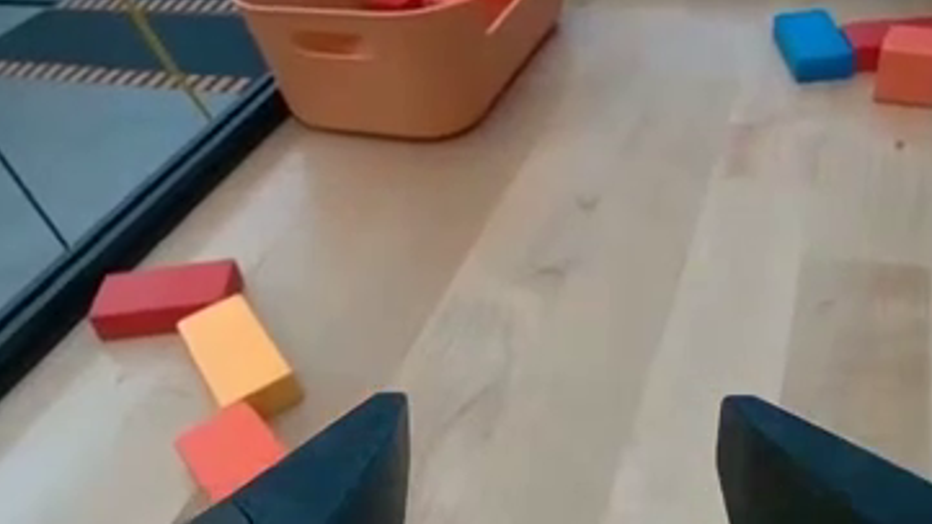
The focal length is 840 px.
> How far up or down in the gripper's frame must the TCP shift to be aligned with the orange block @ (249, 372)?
Down 0.079 metres.
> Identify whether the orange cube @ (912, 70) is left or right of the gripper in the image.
Right.
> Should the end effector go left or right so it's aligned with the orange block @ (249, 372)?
Left.
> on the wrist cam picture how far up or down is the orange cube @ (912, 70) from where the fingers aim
Up 0.021 metres.
